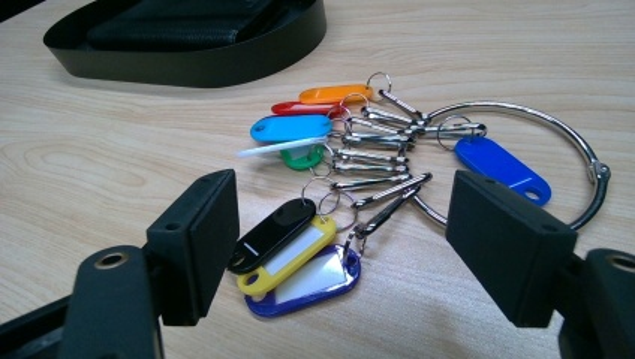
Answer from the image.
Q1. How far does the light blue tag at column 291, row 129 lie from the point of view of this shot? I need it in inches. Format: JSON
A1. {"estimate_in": 7.1}

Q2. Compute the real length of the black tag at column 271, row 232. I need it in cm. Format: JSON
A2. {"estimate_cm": 4.7}

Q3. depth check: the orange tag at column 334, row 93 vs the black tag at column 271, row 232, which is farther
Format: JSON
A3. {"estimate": "orange tag"}

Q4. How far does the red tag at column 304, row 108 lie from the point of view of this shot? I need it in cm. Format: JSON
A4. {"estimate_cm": 19.8}

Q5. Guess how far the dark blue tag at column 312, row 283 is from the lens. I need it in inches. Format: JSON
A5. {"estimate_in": 5.0}

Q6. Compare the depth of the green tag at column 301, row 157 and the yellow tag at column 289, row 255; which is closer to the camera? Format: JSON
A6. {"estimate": "yellow tag"}

